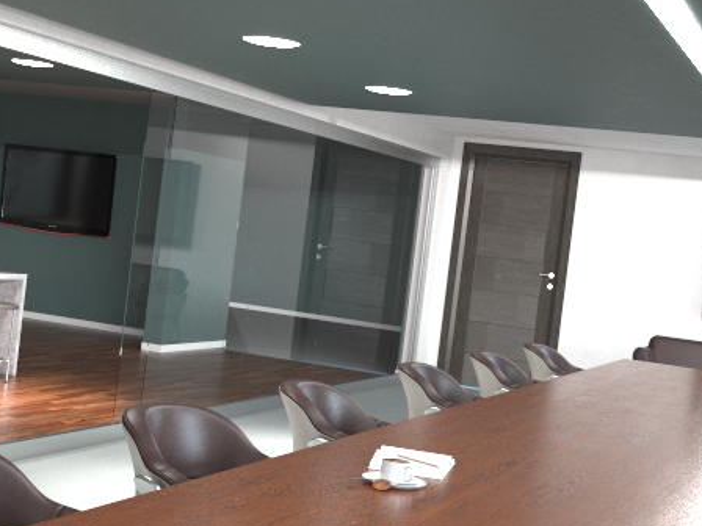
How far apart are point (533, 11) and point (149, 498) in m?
2.42

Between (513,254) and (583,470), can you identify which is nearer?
(583,470)

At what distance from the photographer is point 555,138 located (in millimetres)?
11344

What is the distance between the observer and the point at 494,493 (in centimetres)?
320

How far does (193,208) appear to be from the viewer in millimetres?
7904

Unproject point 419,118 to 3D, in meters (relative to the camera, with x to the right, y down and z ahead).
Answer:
(0.53, -1.14, 10.92)

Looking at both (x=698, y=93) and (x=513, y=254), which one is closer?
(x=698, y=93)

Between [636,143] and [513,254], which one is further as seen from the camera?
[513,254]

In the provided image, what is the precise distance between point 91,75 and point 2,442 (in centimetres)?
304

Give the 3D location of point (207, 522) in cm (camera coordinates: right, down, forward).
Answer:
(-26, 47, 253)

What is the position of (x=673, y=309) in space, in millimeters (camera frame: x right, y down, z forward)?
(2656, 382, 11624)

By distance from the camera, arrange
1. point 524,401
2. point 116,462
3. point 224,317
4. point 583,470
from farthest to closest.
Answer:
point 224,317 → point 116,462 → point 524,401 → point 583,470

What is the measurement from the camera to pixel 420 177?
465 inches

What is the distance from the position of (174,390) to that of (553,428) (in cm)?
381

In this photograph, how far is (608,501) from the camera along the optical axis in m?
3.29

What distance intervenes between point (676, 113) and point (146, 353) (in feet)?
10.1

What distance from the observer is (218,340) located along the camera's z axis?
8.43 meters

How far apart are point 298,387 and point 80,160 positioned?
9.48 meters

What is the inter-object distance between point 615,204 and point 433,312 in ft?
6.01

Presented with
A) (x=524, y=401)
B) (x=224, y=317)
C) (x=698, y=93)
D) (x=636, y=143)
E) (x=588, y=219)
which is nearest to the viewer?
(x=524, y=401)

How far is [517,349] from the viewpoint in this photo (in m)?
12.1

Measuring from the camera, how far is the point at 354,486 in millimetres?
3078

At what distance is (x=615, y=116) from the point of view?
750 centimetres
